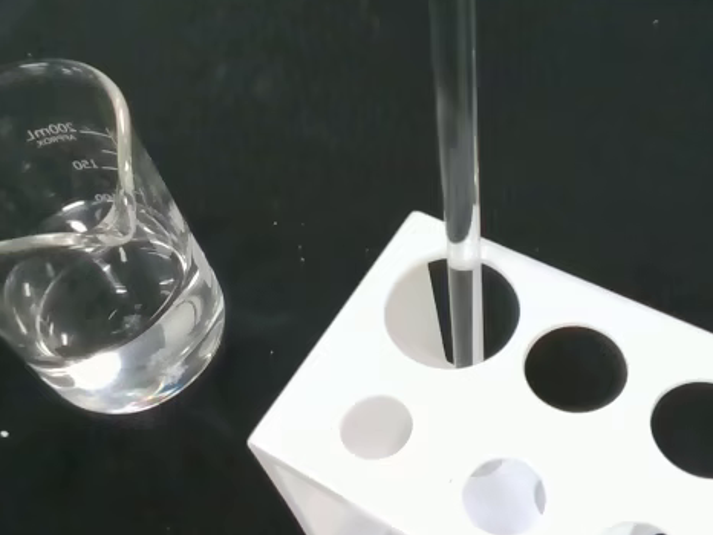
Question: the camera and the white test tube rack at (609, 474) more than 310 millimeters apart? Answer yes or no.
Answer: No.

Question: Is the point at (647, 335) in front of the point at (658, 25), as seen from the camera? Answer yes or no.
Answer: Yes.

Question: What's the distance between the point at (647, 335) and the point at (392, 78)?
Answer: Around 206 millimeters.

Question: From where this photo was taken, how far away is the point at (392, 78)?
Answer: Around 377 millimeters.

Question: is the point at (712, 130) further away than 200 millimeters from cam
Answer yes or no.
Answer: Yes.

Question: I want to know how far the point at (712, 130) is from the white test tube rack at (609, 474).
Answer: Around 194 millimeters.

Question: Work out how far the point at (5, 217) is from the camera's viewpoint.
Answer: Around 293 millimeters.

